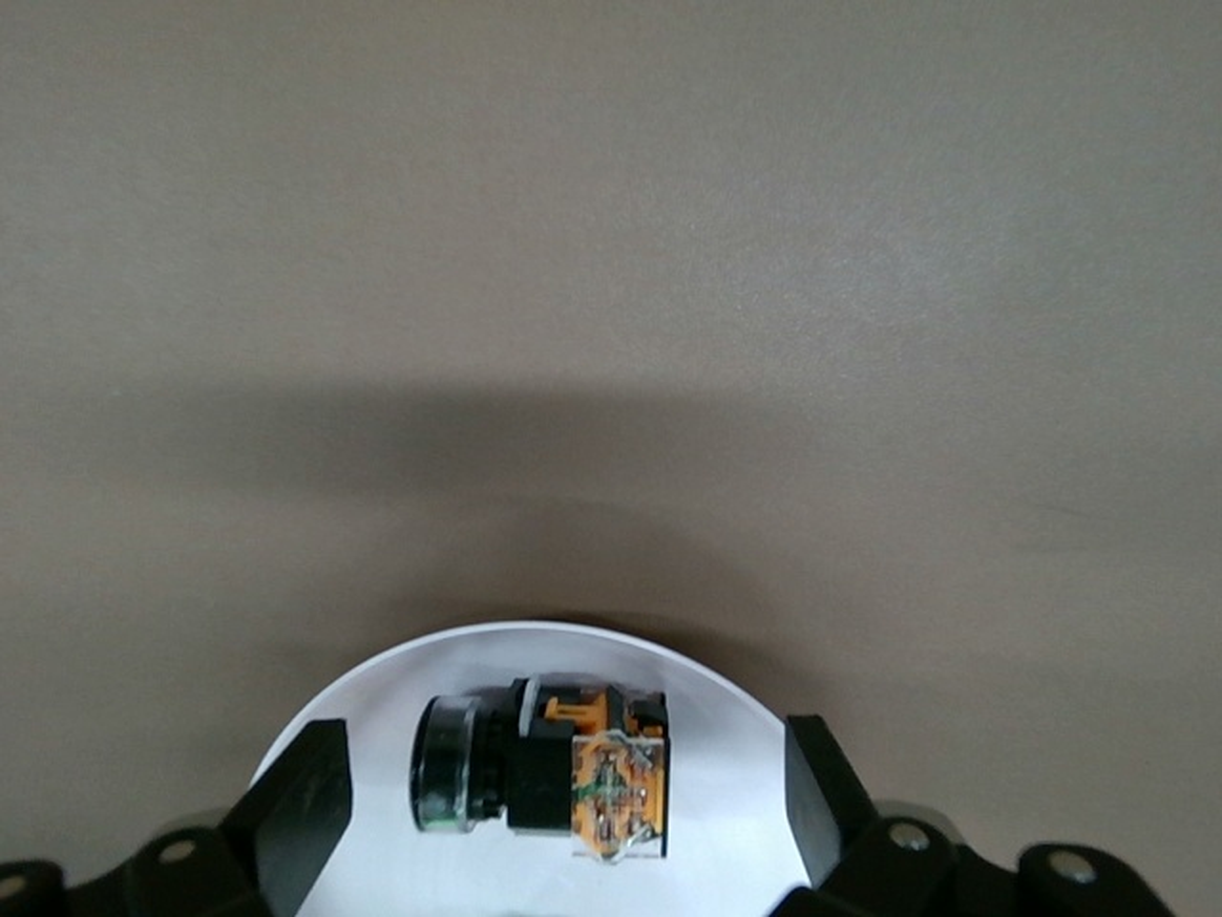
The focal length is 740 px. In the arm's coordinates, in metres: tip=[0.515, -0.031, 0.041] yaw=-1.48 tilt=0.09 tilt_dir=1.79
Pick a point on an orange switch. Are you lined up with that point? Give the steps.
Orange switch: at (543, 768)
Where the gripper would land: (588, 658)
Error right in the image ≈ -0.009 m
Error up in the image ≈ -0.021 m
Image right, in the arm's axes = (cos(yaw), sin(yaw)) = (cos(-1.48), sin(-1.48)) = (0.091, -0.996)
Image up, in the arm's axes = (-sin(yaw), cos(yaw)) = (0.996, 0.091)
Move = error right × image right + error up × image up = -0.009 × (0.091, -0.996) + (-0.021) × (0.996, 0.091) = (-0.022, 0.007) m
Goal = tip + move = (0.515, -0.031) + (-0.022, 0.007) = (0.493, -0.024) m
Distance to move = √((-0.022)² + 0.007²) = 0.023 m
Lined up (within 0.02 m)? 0.023 ≥ 0.02, so no
